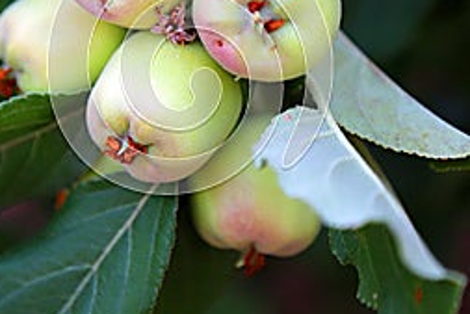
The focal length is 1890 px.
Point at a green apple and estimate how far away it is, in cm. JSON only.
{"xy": [162, 108], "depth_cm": 44.0}
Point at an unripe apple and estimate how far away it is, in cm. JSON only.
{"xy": [249, 201], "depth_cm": 47.0}
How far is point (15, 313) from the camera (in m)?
0.520
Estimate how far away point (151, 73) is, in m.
0.443
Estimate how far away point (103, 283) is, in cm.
50.6
